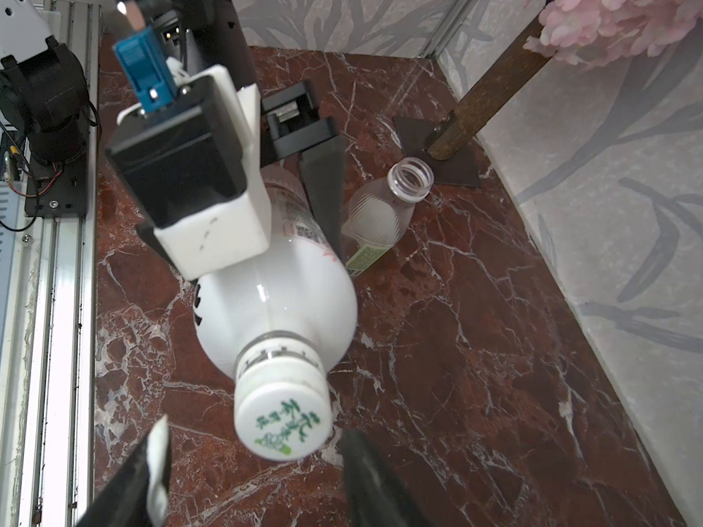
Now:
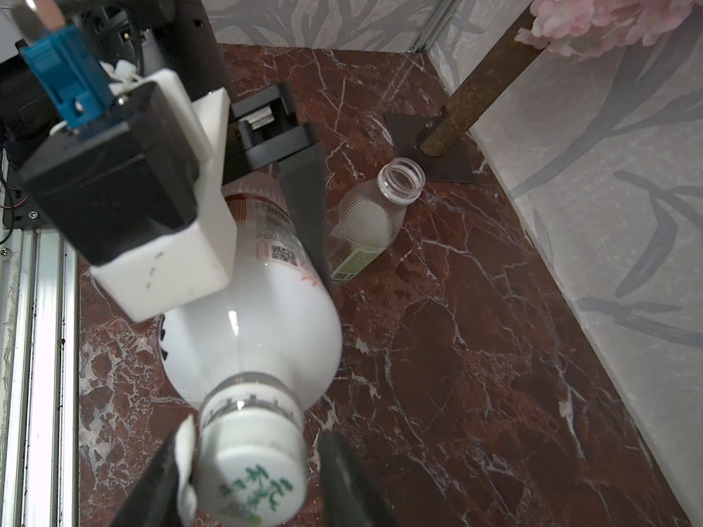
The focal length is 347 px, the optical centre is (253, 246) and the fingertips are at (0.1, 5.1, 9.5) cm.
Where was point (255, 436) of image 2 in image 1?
[288, 375]
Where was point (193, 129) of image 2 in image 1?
[238, 117]
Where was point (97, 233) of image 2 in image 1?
[166, 198]
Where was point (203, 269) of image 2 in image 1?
[248, 234]
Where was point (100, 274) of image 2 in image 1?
[162, 235]
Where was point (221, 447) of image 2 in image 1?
[259, 384]
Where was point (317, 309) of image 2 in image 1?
[336, 281]
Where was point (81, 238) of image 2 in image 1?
[151, 203]
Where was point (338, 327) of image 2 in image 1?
[354, 300]
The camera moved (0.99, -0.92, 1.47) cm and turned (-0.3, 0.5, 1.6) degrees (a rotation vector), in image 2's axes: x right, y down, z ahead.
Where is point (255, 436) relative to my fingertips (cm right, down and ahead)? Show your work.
In image 1: (288, 375)
Lens distortion: small
Without the rotation = (288, 375) rotated by (0.3, -0.5, -1.6) degrees = (288, 372)
Shift in y = 372 - 436 = -64 px
Pixels from centre = 372 - 246 = 126 px
Depth = (focal length * move down - pixels from centre * move ahead) / shift = (347 * (-0.92) - 126 * 1.47) / (-64) = (-319.24 - 185.22) / (-64) = -504.46 / (-64) = 7.9 cm
Right of the camera: about 0.1 cm
Down from the camera: about 4.0 cm
From the fingertips = (right, down, depth) - fingertips = (0.1, 4.0, 7.9) - (0.1, 5.1, 9.5) = (0.0, -1.1, -1.6) cm
Between the fingers? maybe
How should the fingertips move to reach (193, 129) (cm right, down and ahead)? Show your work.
In image 1: (238, 117)
Lens distortion: small
Without the rotation = (238, 117) rotated by (0.3, -0.5, -1.6) degrees = (231, 115)
Shift in x = 231 - 193 = 38 px
Pixels from centre = 231 - 253 = -22 px
Depth = (focal length * move right - pixels from centre * move ahead) / shift = (347 * 0.99 - (-22) * 1.47) / 38 = (343.53 - (-32.34)) / 38 = 375.87 / 38 = 9.9 cm
Right of the camera: about -1.7 cm
Down from the camera: about -3.1 cm
From the fingertips = (right, down, depth) - fingertips = (-1.7, -3.1, 9.9) - (0.1, 5.1, 9.5) = (-1.8, -8.2, 0.4) cm
Between the fingers? no
